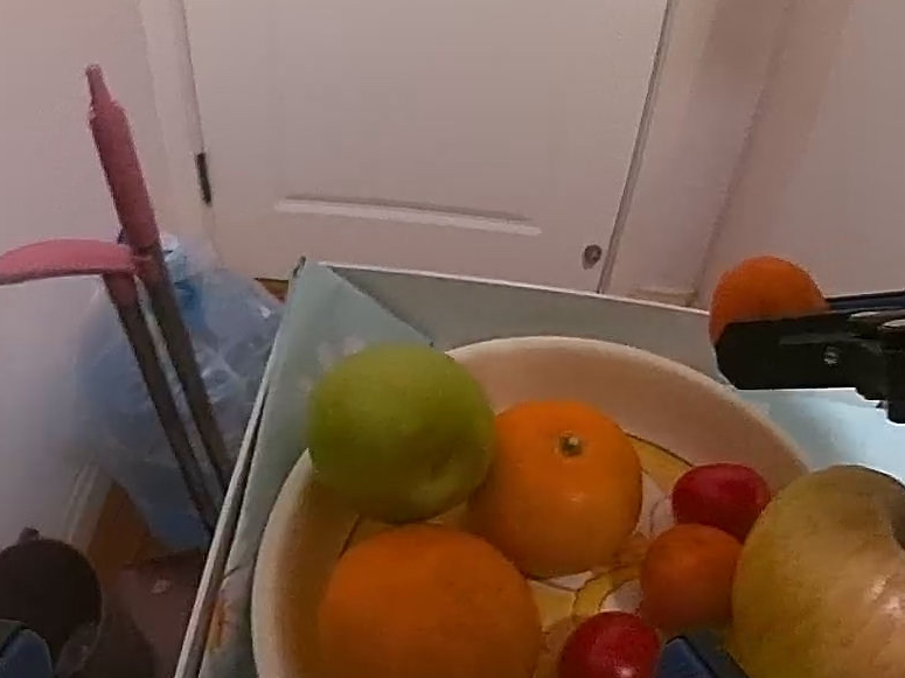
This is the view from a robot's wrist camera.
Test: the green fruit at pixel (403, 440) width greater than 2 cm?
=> yep
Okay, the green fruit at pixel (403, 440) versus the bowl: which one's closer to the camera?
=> the green fruit
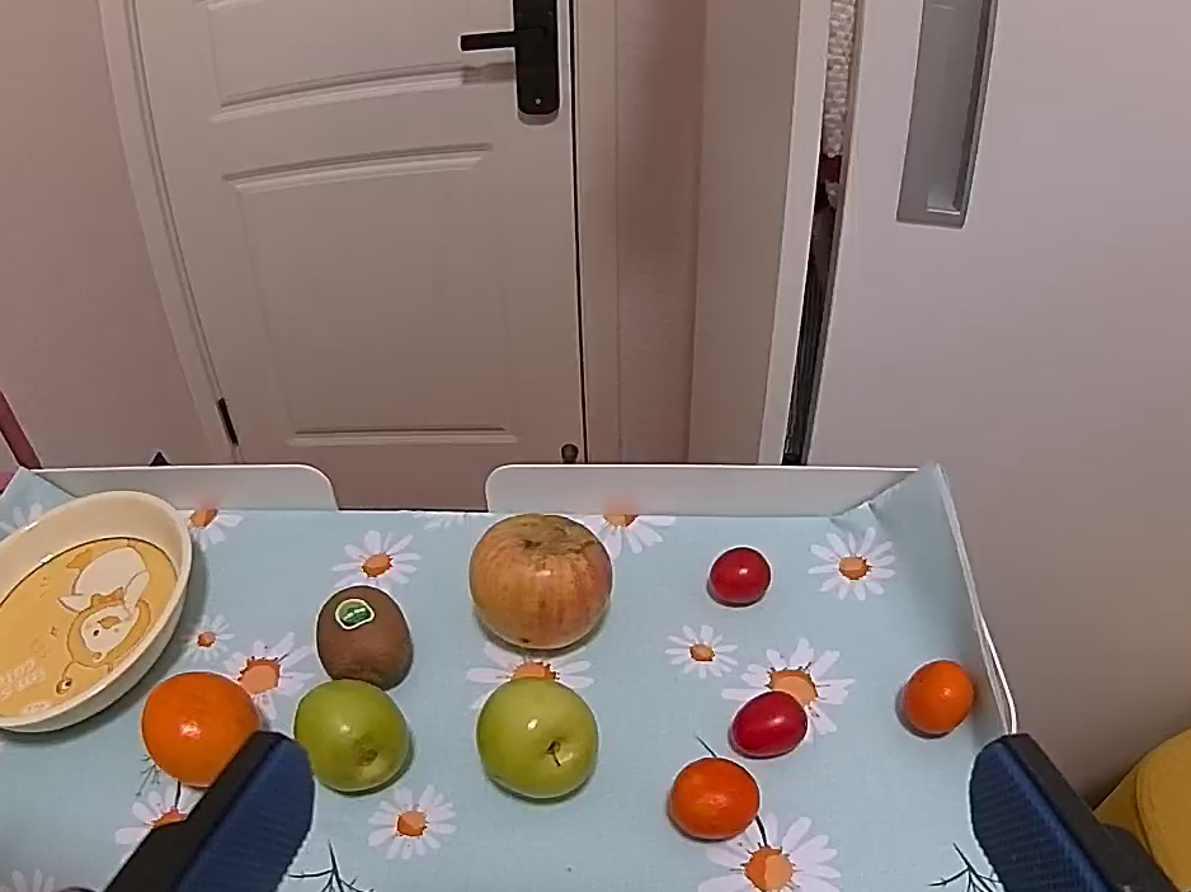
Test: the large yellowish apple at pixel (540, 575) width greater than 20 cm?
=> nope
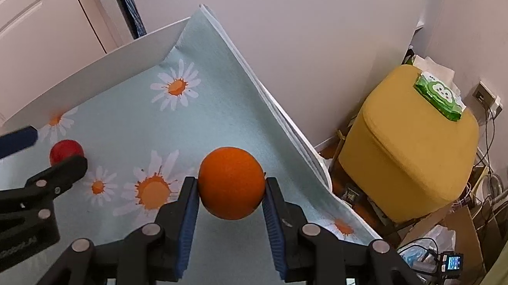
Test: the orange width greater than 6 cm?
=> nope
